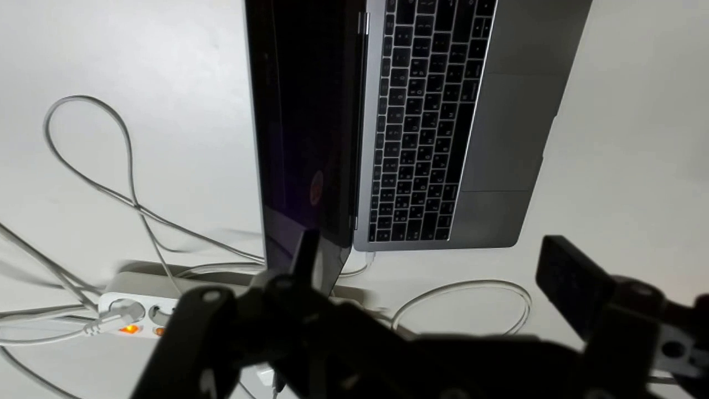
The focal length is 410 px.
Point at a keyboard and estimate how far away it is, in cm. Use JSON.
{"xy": [436, 31], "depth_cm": 38.7}
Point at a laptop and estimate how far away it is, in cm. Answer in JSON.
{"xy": [407, 87], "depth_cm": 41.3}
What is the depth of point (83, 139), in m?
0.418
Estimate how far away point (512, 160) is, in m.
0.471
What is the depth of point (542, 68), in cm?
41.8
